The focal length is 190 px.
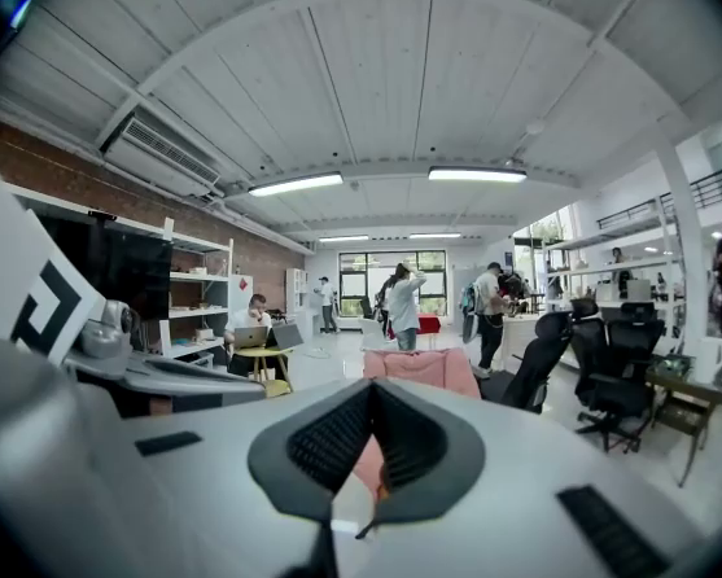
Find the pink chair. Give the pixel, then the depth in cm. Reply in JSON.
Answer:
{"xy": [420, 368], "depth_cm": 108.4}

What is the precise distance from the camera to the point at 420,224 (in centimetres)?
389.9

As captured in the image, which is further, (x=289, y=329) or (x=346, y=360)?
(x=346, y=360)

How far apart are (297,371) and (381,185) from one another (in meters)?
3.15

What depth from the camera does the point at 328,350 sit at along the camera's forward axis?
3940 millimetres

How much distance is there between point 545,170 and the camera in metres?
1.76

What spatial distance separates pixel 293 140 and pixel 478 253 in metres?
4.99

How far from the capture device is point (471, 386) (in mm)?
893

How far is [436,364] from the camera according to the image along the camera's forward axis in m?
1.09

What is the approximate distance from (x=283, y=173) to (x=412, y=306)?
8.017ft

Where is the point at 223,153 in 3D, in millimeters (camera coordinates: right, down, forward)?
(-1658, -1562, 1764)

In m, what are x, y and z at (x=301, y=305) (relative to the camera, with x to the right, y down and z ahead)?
(-1.652, 0.455, 5.325)

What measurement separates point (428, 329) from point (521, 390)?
217.5cm

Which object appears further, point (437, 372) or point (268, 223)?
point (268, 223)

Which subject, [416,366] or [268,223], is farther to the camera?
[268,223]

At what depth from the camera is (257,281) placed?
3860 mm

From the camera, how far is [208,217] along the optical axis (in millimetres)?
2581

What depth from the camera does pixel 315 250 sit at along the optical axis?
5392mm
